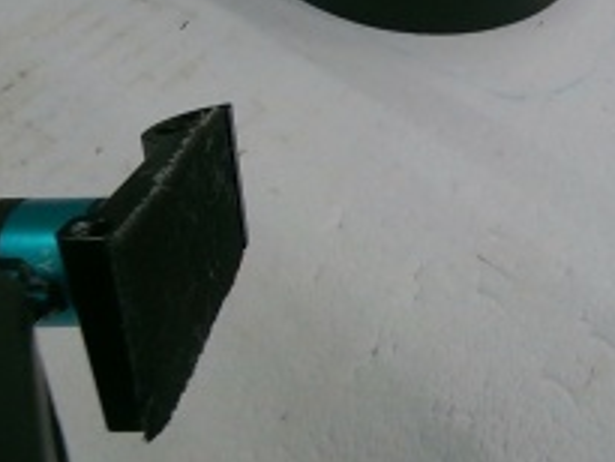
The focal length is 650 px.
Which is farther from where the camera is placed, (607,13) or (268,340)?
(607,13)

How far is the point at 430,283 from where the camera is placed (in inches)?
7.24

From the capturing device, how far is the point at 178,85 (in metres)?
0.235

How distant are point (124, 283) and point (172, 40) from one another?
0.190 m

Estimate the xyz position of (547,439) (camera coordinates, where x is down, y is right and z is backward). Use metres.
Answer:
(0.051, 0.059, -0.157)

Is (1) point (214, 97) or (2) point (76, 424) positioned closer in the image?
(2) point (76, 424)

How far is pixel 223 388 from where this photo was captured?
6.71 inches

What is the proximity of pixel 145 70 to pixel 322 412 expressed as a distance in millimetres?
140

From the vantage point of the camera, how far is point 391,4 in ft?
0.787

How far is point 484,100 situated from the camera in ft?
0.738

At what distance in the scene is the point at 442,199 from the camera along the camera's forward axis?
20.1cm

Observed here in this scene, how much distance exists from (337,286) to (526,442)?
6.4 cm

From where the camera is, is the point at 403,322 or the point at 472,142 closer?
the point at 403,322

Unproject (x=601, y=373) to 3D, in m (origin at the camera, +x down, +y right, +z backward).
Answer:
(0.038, 0.077, -0.165)

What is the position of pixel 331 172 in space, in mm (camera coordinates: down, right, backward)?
(-19, 8, -209)

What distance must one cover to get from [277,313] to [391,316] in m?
0.031

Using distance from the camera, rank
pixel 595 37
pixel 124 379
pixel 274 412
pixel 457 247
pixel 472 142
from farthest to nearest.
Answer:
pixel 595 37
pixel 472 142
pixel 457 247
pixel 274 412
pixel 124 379

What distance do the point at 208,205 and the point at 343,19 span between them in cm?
17.4

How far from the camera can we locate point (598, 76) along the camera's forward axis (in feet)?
0.753

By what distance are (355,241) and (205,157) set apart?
9.8 cm

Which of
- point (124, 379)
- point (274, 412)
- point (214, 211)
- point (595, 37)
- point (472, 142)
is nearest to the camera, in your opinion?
point (124, 379)

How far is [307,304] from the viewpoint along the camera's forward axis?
183mm

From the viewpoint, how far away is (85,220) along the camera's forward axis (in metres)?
0.082
